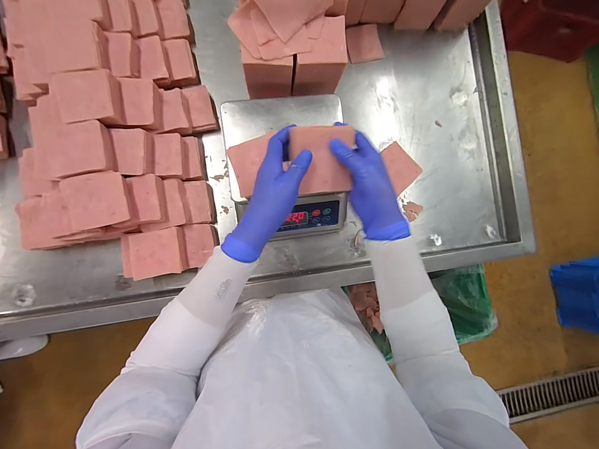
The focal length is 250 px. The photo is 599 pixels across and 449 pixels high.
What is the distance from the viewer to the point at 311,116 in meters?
0.476

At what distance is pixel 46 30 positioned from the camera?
463mm

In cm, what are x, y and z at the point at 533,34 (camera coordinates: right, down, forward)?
(135.2, -109.4, 145.6)

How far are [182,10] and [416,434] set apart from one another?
0.833 m

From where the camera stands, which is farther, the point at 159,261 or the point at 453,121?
the point at 453,121

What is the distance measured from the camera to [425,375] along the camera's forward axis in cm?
30.0

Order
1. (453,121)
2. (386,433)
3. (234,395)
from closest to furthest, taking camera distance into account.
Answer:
(386,433)
(234,395)
(453,121)

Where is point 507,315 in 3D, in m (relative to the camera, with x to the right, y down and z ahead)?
(1.149, 0.503, 1.398)

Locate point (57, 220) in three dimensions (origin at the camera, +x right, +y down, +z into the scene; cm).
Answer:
(-42.9, -0.7, 44.7)

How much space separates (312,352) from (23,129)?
74.2 centimetres

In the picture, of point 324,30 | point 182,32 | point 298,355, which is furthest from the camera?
point 182,32

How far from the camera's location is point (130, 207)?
46.1 centimetres

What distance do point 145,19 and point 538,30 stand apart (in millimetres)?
2019

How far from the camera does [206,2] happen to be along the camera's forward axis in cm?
62.7

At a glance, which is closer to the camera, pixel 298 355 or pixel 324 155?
pixel 298 355

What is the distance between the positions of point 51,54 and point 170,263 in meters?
0.438

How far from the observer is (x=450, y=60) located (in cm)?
65.4

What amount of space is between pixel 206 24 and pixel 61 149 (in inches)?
17.60

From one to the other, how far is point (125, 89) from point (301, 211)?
0.412 meters

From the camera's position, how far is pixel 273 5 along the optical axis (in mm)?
421

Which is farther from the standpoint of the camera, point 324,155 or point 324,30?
point 324,30

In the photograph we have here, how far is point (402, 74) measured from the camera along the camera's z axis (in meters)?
0.636

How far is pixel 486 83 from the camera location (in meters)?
0.638
